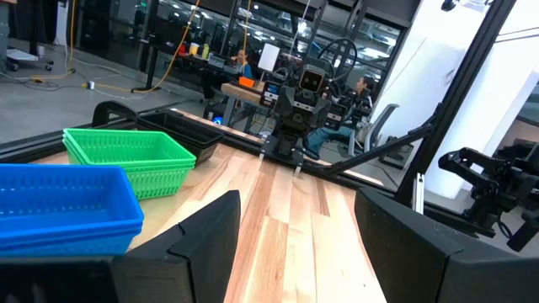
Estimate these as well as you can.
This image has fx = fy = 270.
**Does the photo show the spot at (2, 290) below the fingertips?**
yes

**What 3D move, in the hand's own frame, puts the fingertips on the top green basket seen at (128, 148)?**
left by 0.252 m; down by 0.091 m; forward by 0.334 m

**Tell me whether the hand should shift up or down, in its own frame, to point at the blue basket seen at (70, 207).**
down

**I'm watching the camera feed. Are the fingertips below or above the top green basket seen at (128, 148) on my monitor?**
below

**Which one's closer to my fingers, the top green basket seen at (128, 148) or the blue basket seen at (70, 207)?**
the blue basket

